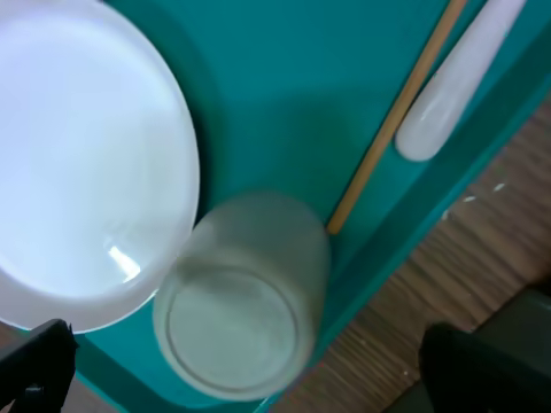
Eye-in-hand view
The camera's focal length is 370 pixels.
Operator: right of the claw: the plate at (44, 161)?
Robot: no
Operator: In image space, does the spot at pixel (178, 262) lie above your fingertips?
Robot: yes
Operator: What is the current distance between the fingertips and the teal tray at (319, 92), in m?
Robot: 0.138 m
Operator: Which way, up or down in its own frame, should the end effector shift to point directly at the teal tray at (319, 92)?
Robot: up
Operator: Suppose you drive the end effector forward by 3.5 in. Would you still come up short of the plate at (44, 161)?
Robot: yes
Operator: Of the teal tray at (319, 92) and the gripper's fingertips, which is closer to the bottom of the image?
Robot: the gripper's fingertips
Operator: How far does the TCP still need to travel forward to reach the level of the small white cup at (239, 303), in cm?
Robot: 2.5 cm
